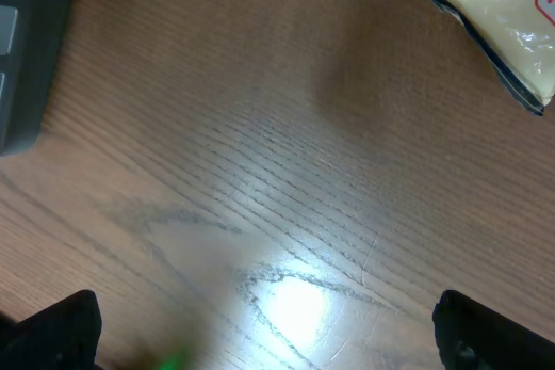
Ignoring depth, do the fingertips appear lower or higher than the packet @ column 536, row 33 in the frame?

lower

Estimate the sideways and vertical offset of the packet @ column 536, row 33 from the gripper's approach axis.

right 10.5 cm / up 6.8 cm

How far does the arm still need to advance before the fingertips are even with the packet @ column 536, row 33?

7.4 cm

